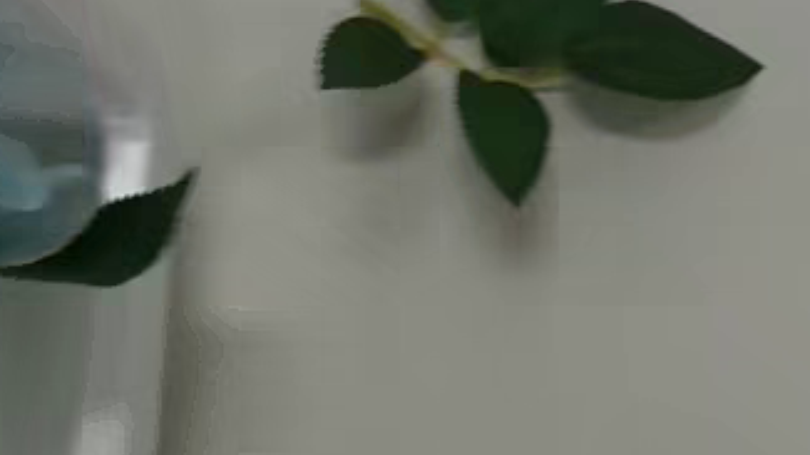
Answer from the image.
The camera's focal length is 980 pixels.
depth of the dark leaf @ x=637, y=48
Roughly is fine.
34cm.
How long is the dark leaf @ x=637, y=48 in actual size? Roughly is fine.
Around 6cm long.
